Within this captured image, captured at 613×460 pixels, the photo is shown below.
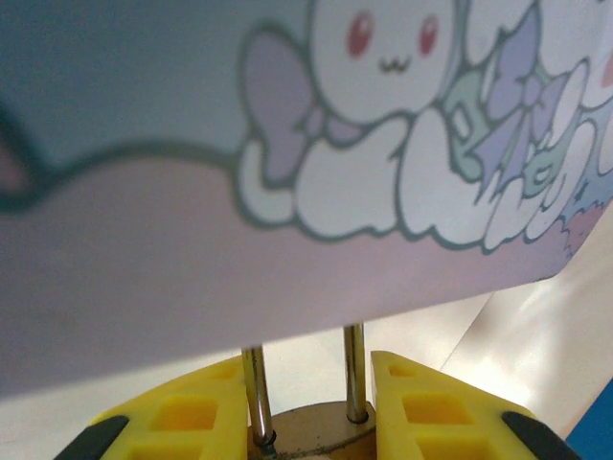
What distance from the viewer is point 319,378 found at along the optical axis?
0.220 meters

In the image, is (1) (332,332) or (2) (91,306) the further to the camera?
(1) (332,332)

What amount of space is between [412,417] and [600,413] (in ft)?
1.524

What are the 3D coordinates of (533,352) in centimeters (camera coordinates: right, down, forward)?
(26.8, 14.5, 44.0)

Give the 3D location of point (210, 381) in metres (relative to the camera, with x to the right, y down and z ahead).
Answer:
(-0.019, 0.030, 0.075)

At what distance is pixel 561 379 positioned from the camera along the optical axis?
42.0 cm

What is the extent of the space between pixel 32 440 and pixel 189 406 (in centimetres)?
7.9

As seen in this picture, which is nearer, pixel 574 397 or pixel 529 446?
pixel 529 446

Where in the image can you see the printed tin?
[287, 144]

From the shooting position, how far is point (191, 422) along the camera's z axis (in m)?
0.072

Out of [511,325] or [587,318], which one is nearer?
[587,318]

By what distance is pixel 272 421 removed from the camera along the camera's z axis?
0.081 m

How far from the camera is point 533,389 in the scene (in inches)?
17.03

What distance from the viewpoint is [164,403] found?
0.068 meters

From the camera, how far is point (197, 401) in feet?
0.234

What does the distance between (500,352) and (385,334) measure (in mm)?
287

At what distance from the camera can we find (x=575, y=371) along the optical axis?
41.5 cm

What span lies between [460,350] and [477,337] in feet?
0.091
